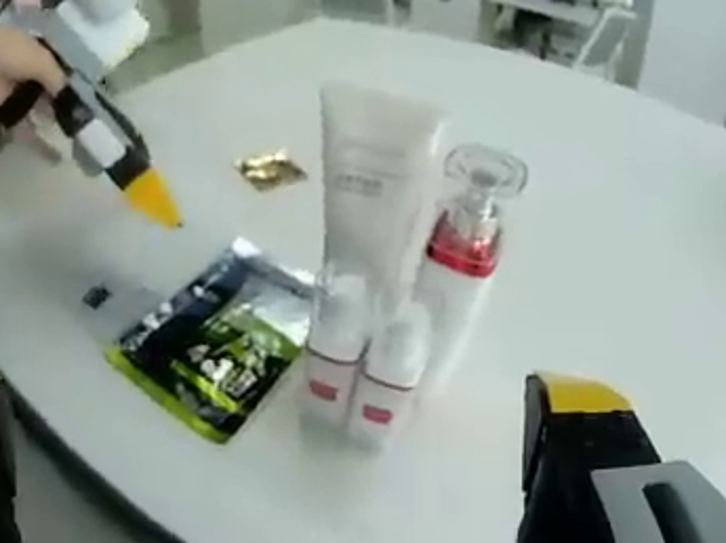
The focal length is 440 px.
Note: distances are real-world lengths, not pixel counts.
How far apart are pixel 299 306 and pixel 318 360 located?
124 millimetres

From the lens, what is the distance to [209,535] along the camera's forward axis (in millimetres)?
206

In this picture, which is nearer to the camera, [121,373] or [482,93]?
[121,373]

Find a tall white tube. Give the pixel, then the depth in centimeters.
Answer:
(375, 186), 21.5 centimeters

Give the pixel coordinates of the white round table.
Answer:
(653, 314)

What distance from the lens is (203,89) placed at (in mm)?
663

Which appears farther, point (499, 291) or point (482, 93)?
point (482, 93)

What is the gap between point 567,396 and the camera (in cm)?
9.7

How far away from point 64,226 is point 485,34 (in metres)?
2.587

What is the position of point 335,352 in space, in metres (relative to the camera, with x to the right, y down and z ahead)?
(-0.012, 0.038, 0.209)

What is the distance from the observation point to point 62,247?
0.351m

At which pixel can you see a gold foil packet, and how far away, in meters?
(272,171), 0.484 meters

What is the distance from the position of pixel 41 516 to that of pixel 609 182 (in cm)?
69.4

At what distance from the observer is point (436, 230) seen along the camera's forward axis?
0.219 m

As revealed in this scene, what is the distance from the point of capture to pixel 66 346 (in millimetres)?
276

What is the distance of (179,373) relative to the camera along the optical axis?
0.914 ft

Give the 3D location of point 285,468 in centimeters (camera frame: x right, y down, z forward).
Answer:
(-4.0, 11.9, 24.6)

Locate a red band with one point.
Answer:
[464,238]

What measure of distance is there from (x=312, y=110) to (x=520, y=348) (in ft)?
1.503

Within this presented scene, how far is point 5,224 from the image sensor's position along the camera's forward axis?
0.359 meters

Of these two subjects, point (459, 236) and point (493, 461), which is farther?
point (493, 461)
